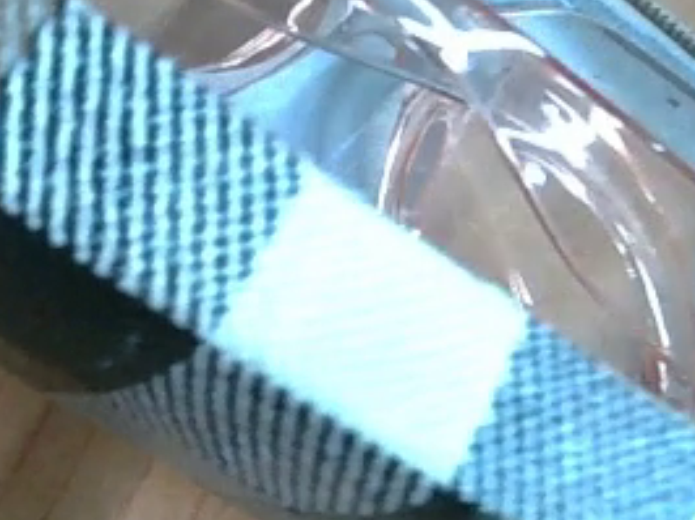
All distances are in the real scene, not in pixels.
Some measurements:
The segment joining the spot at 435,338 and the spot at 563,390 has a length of 8 mm.
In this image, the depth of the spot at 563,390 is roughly 56 mm.
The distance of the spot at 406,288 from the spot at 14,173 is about 20 mm.
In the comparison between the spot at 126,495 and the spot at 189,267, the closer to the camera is the spot at 189,267.
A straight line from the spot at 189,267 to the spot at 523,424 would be 20 mm long.
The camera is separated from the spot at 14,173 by 45 mm.
